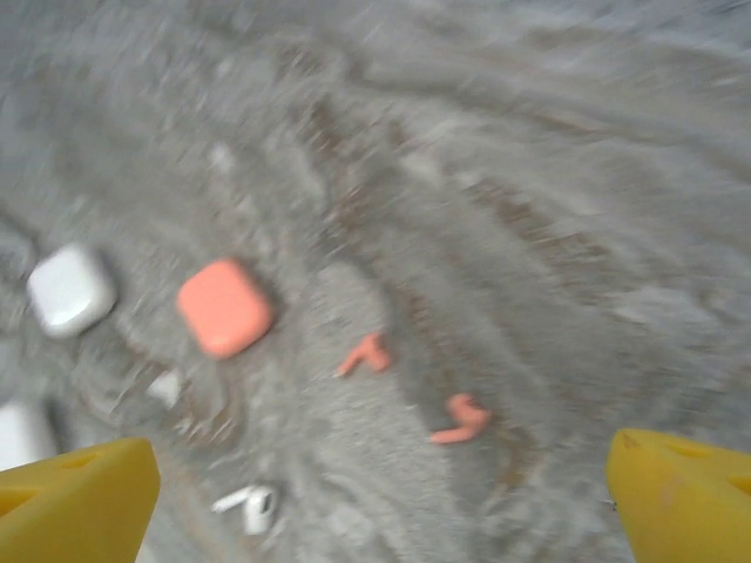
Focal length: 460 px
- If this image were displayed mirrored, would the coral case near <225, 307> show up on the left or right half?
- Right.
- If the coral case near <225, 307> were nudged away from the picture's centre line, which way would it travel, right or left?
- Left.
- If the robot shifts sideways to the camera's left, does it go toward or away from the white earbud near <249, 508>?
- Toward.
